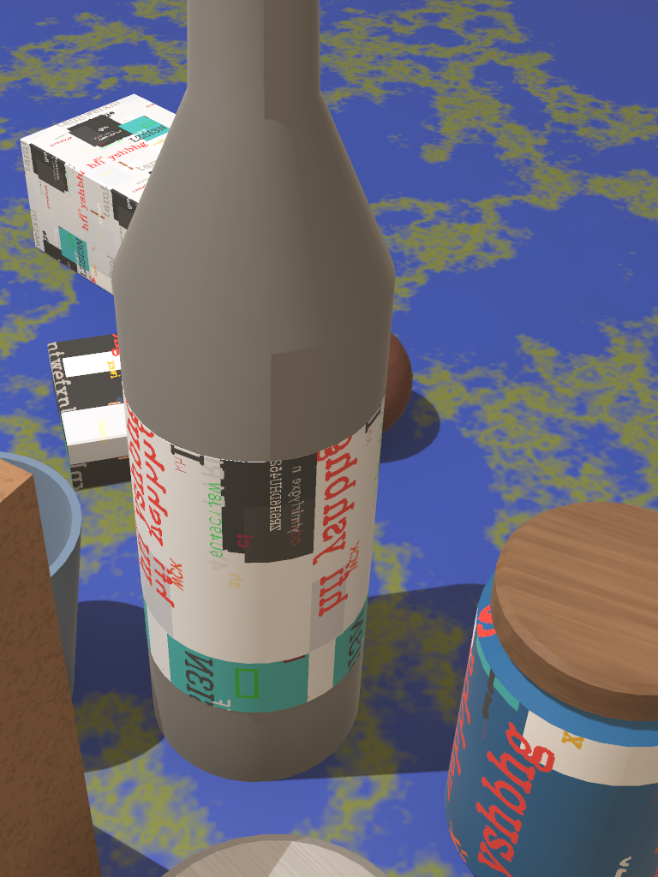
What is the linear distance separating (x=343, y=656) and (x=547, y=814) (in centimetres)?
8.5

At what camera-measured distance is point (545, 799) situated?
0.342 m

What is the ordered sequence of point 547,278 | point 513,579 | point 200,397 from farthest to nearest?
point 547,278, point 513,579, point 200,397

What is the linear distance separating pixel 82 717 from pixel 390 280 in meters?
0.213

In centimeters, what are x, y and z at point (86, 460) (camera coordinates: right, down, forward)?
(-10.3, 0.9, 51.5)

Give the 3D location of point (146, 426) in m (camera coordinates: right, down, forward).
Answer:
(-0.050, -0.003, 0.329)

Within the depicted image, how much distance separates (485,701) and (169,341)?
0.450 feet

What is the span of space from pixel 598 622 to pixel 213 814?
0.161 metres

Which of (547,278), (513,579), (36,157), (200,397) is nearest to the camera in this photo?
(200,397)

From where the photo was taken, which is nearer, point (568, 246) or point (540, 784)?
point (540, 784)

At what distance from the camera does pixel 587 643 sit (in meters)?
0.317

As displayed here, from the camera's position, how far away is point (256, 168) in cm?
28.3

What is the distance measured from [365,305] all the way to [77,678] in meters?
0.214

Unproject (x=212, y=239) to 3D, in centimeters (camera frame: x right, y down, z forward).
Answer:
(-2.8, -4.8, 28.9)

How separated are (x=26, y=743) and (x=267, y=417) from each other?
0.343 feet

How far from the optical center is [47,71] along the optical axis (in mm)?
838

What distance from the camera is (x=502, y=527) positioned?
0.517 meters

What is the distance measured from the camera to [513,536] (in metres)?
0.346

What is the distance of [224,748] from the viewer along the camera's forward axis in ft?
1.337

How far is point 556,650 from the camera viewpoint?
0.315 meters

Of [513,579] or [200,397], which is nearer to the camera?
[200,397]

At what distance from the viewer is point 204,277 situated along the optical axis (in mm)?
292

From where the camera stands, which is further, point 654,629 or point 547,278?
point 547,278
